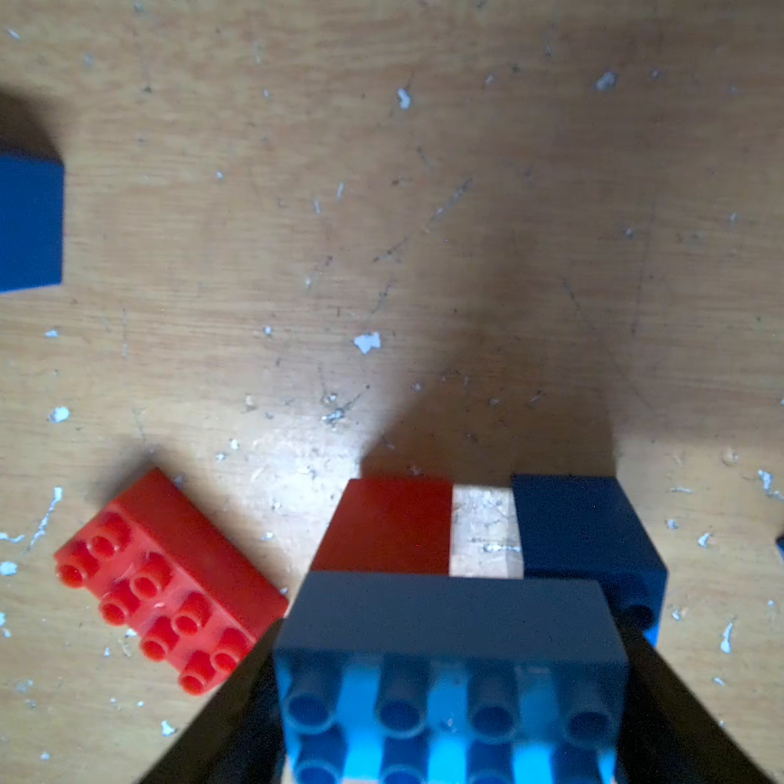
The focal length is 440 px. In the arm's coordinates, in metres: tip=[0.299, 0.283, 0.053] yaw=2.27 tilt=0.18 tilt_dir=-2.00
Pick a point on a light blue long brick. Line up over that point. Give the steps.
Light blue long brick: pixel (450, 611)
Going straight down, the gripper lands at: (434, 640)
Error right in the image ≈ 0.003 m
Error up in the image ≈ 0.021 m
Image right, in the arm's axes = (cos(yaw), sin(yaw)) = (cos(2.27), sin(2.27)) = (-0.644, 0.765)
Image up, in the arm's axes = (-sin(yaw), cos(yaw)) = (-0.765, -0.644)
Move = error right · image right + error up · image up = 0.003 · (-0.644, 0.765) + 0.021 · (-0.765, -0.644) = (-0.018, -0.011) m
Target = tip + move = (0.299, 0.283) + (-0.018, -0.011) = (0.281, 0.272) m
Distance to move = √((-0.018)² + (-0.011)²) = 0.021 m
Already lined up (within 0.02 m)? 0.021 ≥ 0.02, so no
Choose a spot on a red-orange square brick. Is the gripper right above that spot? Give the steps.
Red-orange square brick: pixel (386, 526)
Going straight down, the gripper lands at: (434, 640)
Error right in the image ≈ -0.015 m
Error up in the image ≈ 0.012 m
Image right, in the arm's axes = (cos(yaw), sin(yaw)) = (cos(2.27), sin(2.27)) = (-0.644, 0.765)
Image up, in the arm's axes = (-sin(yaw), cos(yaw)) = (-0.765, -0.644)
Move = error right · image right + error up · image up = -0.015 · (-0.644, 0.765) + 0.012 · (-0.765, -0.644) = (0.000, -0.019) m
Target = tip + move = (0.299, 0.283) + (0.000, -0.019) = (0.299, 0.264) m
Distance to move = √(0.000² + (-0.019)²) = 0.019 m
Lined up (within 0.02 m)? 0.019 < 0.02, so yes
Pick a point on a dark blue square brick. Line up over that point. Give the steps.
Dark blue square brick: pixel (578, 529)
Going straight down, the gripper lands at: (434, 640)
Error right in the image ≈ 0.033 m
Error up in the image ≈ 0.016 m
Image right, in the arm's axes = (cos(yaw), sin(yaw)) = (cos(2.27), sin(2.27)) = (-0.644, 0.765)
Image up, in the arm's axes = (-sin(yaw), cos(yaw)) = (-0.765, -0.644)
Move = error right · image right + error up · image up = 0.033 · (-0.644, 0.765) + 0.016 · (-0.765, -0.644) = (-0.033, 0.015) m
Target = tip + move = (0.299, 0.283) + (-0.033, 0.015) = (0.266, 0.298) m
Distance to move = √((-0.033)² + 0.015²) = 0.036 m
Already lined up (within 0.02 m)? 0.036 ≥ 0.02, so no
